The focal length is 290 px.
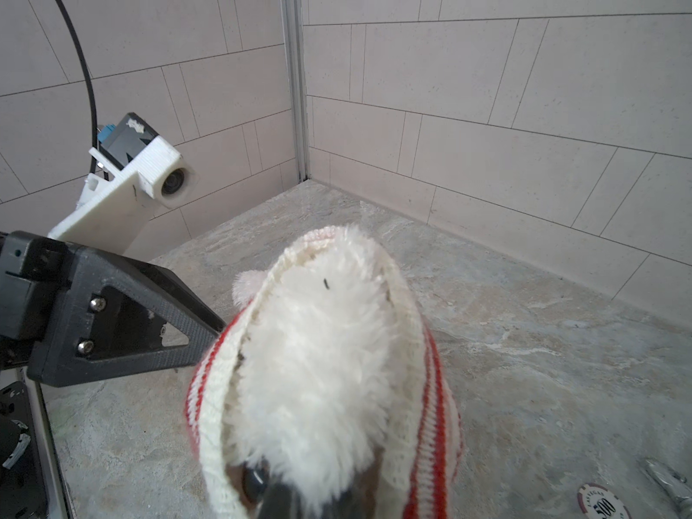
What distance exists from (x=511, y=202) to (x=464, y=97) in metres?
0.194

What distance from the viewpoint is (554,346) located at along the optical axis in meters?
0.452

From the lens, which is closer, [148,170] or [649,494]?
[148,170]

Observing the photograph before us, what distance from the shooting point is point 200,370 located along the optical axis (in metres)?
0.103

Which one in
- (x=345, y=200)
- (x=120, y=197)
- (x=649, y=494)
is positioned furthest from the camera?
(x=345, y=200)

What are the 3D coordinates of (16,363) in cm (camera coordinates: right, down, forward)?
(-16.2, 4.7, 11.8)

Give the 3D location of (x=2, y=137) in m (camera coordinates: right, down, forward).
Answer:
(-0.543, -0.184, 0.399)

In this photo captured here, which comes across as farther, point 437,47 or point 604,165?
point 437,47

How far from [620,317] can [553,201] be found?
7.45 inches

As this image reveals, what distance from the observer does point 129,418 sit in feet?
1.090

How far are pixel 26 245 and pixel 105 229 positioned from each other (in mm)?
42

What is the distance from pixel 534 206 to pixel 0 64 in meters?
0.869

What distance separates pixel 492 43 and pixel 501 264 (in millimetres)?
335

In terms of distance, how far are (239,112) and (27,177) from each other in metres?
0.427

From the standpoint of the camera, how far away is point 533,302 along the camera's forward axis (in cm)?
51.5

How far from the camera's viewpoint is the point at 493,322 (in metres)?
0.480

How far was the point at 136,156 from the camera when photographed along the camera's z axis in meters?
0.159

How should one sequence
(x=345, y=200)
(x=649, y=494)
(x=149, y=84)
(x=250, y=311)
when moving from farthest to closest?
1. (x=345, y=200)
2. (x=149, y=84)
3. (x=649, y=494)
4. (x=250, y=311)

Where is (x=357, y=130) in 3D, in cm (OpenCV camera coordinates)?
(1.8, -28.4, 73.0)

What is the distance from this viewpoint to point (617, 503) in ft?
1.026

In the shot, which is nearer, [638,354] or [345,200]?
[638,354]

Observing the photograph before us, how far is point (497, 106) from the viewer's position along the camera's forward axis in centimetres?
54.1

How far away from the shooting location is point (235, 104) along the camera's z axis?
2.217ft
